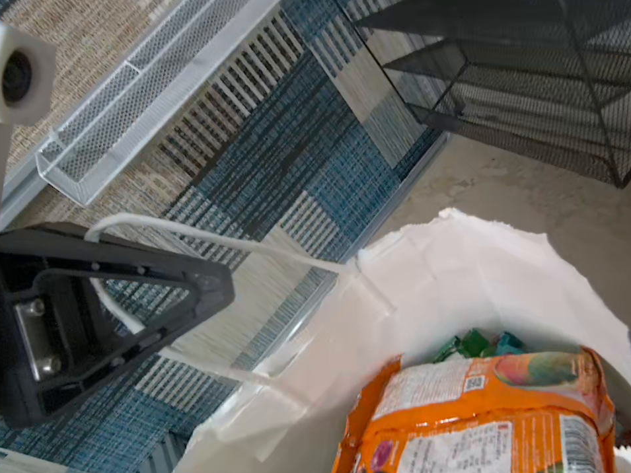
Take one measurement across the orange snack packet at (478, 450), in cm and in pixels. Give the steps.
Physical size ≈ 14.8 cm
Opposite edges: (337, 455), (613, 447)
Apparent size = √((613 - 337)² + (455 - 447)²) = 276 px
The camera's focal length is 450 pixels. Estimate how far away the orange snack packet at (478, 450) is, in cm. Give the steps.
Distance = focal length × physical size / apparent size = 450 × 14.8 / 276 = 24.1 cm
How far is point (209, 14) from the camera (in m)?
0.508
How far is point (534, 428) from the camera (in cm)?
21.7
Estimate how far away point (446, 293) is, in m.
0.281
